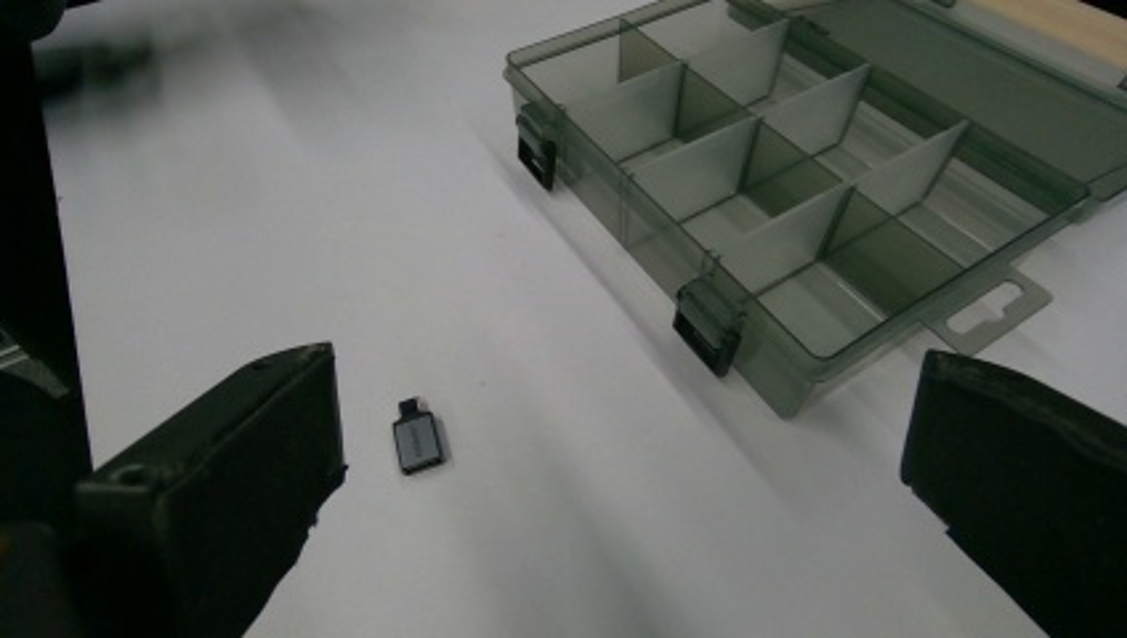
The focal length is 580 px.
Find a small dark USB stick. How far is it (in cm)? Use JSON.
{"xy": [415, 429], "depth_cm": 19.7}
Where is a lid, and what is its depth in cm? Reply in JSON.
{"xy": [1035, 102], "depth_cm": 28.3}
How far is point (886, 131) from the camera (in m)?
0.256
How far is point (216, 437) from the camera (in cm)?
6.2
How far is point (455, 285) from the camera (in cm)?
24.1
